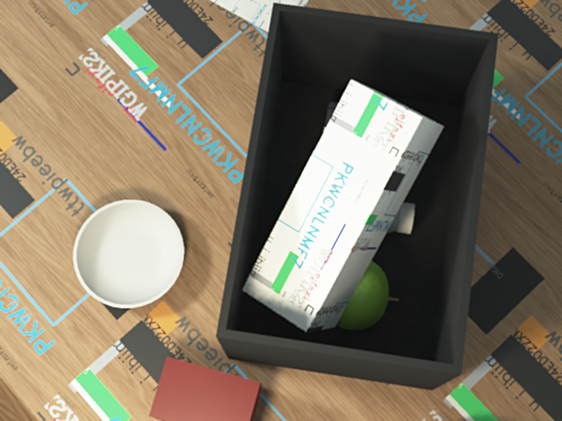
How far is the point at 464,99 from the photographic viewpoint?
3.259 feet

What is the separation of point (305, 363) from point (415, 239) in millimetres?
184

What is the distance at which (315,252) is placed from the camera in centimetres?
85.2

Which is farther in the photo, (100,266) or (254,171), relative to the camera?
(100,266)

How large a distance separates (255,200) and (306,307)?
0.128m

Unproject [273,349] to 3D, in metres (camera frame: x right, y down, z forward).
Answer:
(-0.006, 0.116, 0.832)

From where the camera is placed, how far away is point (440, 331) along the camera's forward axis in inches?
35.87

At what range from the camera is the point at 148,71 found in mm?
1048

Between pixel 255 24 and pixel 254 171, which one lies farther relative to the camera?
pixel 255 24

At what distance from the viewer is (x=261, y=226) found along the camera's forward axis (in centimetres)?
100.1

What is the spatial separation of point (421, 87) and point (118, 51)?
32.2cm

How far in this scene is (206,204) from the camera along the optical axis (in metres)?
1.011

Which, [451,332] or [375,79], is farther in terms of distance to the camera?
[375,79]

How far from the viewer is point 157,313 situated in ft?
3.226

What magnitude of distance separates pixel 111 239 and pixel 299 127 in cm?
22.3

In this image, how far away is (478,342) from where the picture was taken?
3.193ft

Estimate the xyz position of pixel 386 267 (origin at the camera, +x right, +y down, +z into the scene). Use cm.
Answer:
(10.5, 5.7, 99.0)
